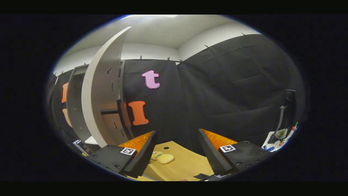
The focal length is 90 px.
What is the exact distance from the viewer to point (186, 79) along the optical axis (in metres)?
1.173

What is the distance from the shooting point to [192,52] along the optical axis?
215.9cm

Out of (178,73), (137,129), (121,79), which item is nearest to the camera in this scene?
(121,79)

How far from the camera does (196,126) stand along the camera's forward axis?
1052 millimetres

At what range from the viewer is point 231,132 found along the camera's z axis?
723mm

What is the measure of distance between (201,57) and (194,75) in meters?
0.299

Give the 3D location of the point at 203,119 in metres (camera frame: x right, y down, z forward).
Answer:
(0.328, 0.248, 0.995)

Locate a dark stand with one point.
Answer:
(283,114)

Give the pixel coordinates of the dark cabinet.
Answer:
[74,106]

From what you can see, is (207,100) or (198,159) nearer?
(198,159)

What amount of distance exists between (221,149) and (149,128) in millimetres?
983

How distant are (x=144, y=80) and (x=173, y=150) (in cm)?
95.1

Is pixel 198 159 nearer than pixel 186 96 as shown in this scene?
Yes

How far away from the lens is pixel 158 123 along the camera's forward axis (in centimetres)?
99.8

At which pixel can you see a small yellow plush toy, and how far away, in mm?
(163,158), 610 mm

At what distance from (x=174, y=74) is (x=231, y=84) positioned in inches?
30.69

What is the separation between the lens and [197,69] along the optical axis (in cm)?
105.9

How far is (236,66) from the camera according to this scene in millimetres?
644

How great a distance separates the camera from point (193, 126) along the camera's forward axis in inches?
42.85

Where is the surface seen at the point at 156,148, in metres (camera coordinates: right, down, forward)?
(-0.213, 0.582, 0.823)

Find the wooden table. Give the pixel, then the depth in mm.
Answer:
[187,165], 510 mm
